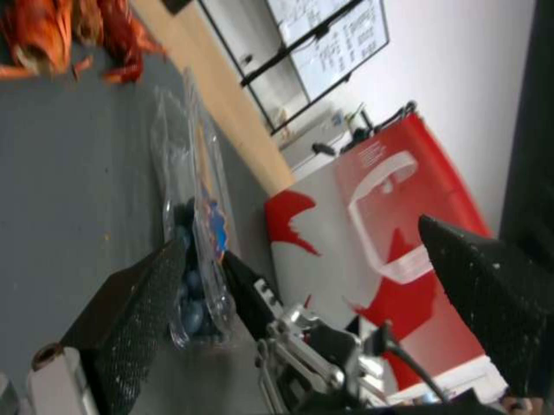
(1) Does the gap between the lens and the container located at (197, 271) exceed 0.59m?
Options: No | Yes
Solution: No
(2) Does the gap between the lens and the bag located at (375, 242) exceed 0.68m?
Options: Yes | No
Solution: No
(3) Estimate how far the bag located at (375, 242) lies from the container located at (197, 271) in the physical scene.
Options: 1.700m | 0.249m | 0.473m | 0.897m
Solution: 0.249m
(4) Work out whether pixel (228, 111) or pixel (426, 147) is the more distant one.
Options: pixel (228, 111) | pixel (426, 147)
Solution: pixel (228, 111)
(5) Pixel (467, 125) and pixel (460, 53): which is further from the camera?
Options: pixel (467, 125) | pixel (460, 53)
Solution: pixel (467, 125)
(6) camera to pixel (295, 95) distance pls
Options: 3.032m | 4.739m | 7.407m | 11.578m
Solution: 3.032m
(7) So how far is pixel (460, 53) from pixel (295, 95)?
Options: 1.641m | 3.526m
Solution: 1.641m
